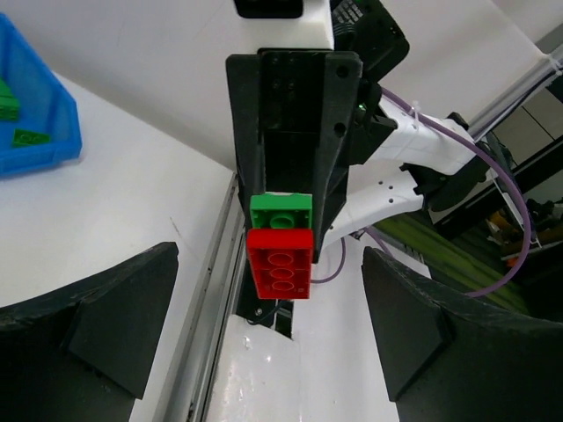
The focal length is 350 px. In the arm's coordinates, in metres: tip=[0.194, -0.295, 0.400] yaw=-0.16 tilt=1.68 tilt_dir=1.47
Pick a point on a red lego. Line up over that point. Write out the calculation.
Red lego: pixel (280, 264)
Spot straight below the gripper: below the image
Error right in the image ≈ 0.019 m
Error up in the image ≈ 0.016 m
Image right, in the arm's axes = (cos(yaw), sin(yaw)) = (cos(-0.16), sin(-0.16)) = (0.987, -0.159)
Image up, in the arm's axes = (-sin(yaw), cos(yaw)) = (0.159, 0.987)
Move = error right * image right + error up * image up = 0.019 * (0.987, -0.159) + 0.016 * (0.159, 0.987) = (0.021, 0.013) m
Target = tip + move = (0.194, -0.295) + (0.021, 0.013) = (0.215, -0.282) m
Length of the move = sqrt(0.021^2 + 0.013^2) = 0.025 m
Lined up before moving (within 0.02 m)? 0.025 >= 0.02, so no
